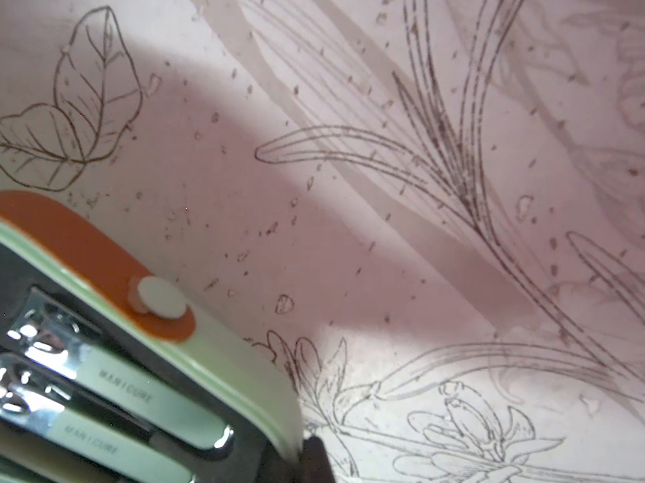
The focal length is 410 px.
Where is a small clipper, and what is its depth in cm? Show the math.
Position in the image: (54, 337)
Edges: (20, 315), (221, 447)
Size in the image = √((221 − 20)² + (447 − 315)²) = 240 px
Actual size ≈ 5.2 cm
Distance from the camera = focal length × actual size / size in the image = 410 × 5.2 / 240 = 8.9 cm
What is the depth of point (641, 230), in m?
0.097
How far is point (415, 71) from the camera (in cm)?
10.0
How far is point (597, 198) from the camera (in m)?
0.098
